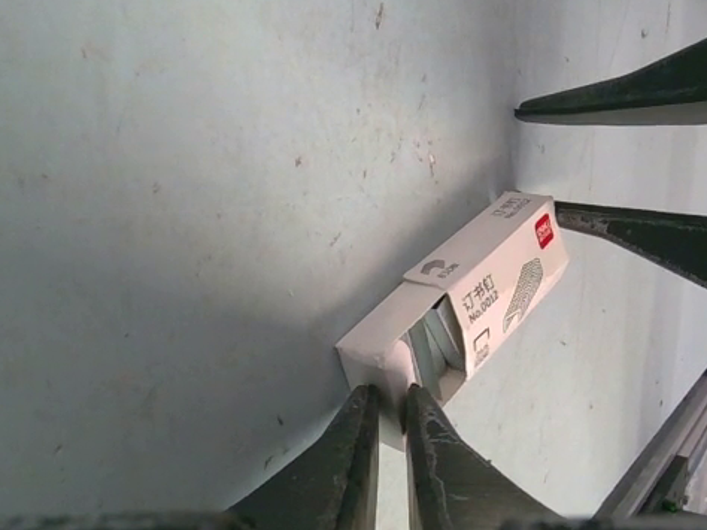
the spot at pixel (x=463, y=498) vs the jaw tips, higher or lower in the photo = lower
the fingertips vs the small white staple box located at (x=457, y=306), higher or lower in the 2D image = lower
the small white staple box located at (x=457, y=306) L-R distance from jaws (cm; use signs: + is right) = +1.6
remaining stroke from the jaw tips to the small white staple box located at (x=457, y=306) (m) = 0.021
